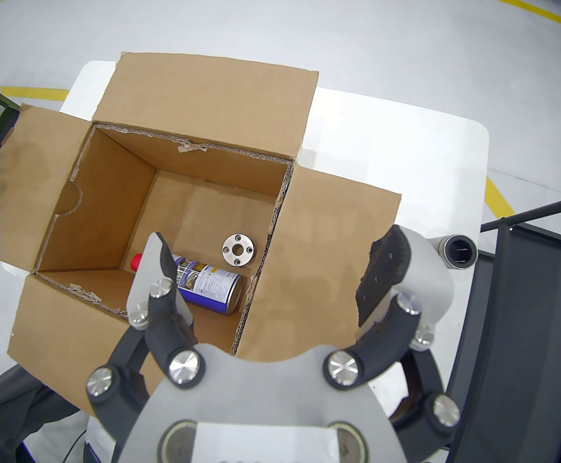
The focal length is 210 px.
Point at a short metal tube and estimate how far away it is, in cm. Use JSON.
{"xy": [455, 251], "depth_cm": 31.0}
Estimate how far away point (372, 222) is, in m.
0.23
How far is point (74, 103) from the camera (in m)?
0.49
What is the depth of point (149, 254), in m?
0.10
